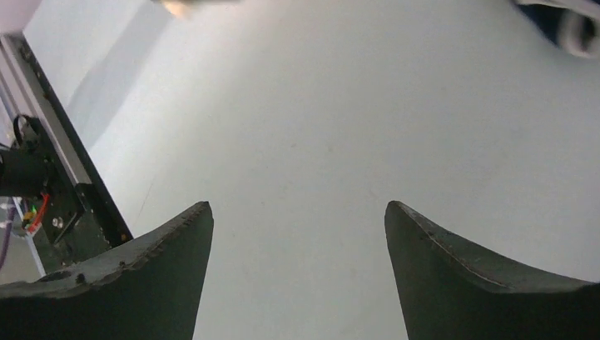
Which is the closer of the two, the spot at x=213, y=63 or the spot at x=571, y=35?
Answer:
the spot at x=571, y=35
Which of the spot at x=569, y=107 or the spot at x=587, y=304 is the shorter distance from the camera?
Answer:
the spot at x=587, y=304
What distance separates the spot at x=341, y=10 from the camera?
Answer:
about 33.6 cm
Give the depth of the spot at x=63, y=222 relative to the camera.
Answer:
about 47.0 cm
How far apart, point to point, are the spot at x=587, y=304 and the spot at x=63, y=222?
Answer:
about 55.2 cm
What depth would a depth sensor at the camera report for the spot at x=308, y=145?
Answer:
about 33.6 cm
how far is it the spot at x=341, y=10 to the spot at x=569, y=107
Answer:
about 20.5 cm
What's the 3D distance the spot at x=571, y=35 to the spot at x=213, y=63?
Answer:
about 32.4 cm
